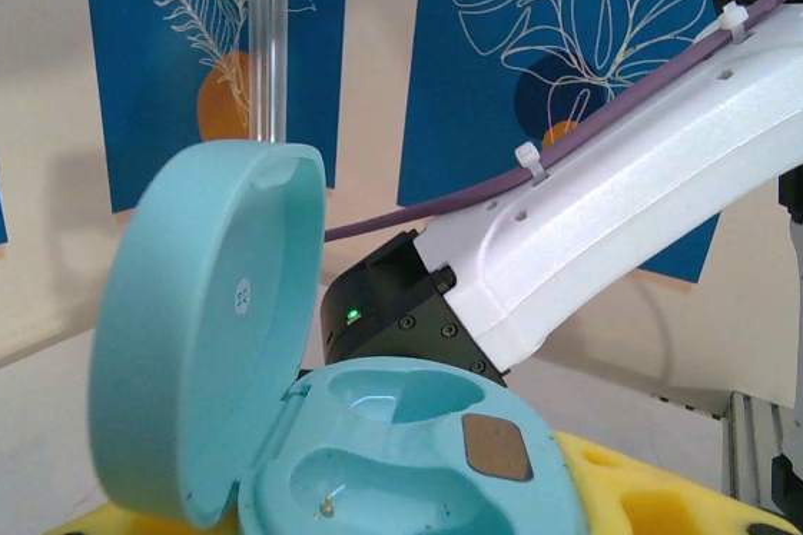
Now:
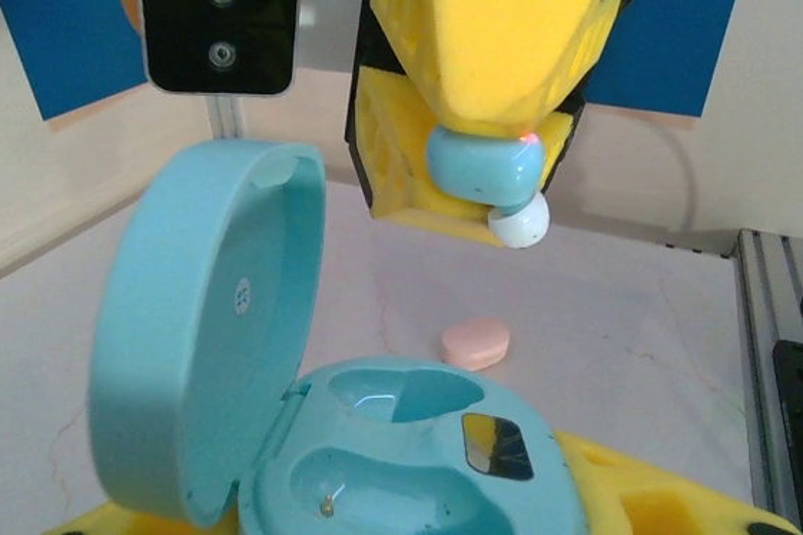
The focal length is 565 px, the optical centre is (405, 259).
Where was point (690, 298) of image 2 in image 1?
[678, 453]
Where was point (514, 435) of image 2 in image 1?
on the gripper
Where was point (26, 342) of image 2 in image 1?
[56, 412]
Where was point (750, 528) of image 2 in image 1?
on the gripper
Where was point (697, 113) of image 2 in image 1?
[694, 279]
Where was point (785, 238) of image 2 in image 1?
[774, 406]
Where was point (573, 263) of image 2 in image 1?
[569, 405]
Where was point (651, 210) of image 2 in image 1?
[649, 362]
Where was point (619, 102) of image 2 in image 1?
hidden
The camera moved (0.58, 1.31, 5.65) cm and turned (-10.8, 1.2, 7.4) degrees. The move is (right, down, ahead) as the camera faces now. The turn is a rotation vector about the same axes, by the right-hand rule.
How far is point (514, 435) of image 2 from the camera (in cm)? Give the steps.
Match in image 1: it moves with the camera, so can't triangulate
Depth by eye: about 7.7 cm
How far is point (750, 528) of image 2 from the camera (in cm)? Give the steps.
Match in image 1: it moves with the camera, so can't triangulate
Depth by eye: about 6.1 cm
